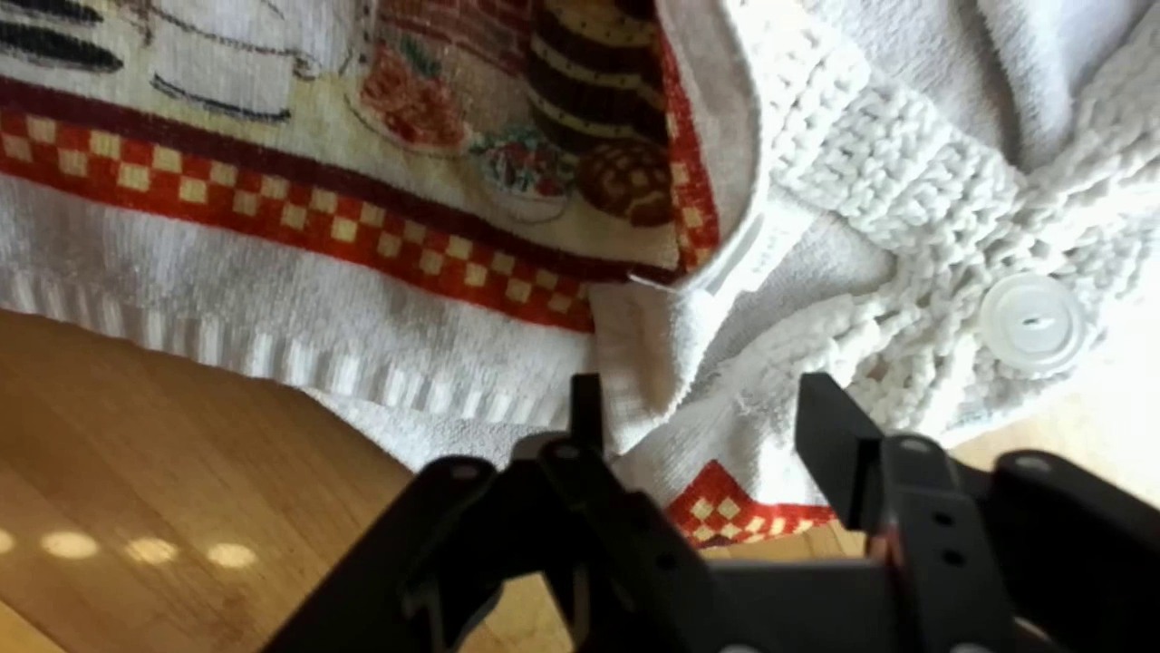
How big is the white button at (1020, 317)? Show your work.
Physical size ≈ 3.8 cm
Edges: (984, 298), (1081, 349)
Size in the image = √((1081 - 984)² + (349 - 298)²) = 110 px
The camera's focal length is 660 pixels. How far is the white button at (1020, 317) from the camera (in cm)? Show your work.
Distance from the camera = focal length · physical size / size in the image = 660 · 3.8 / 110 = 22.8 cm
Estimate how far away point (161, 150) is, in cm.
17.9
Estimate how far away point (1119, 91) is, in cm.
21.2
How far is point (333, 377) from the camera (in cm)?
20.0
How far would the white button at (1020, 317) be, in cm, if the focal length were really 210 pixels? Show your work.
Distance from the camera = focal length · physical size / size in the image = 210 · 3.8 / 110 = 7.3 cm
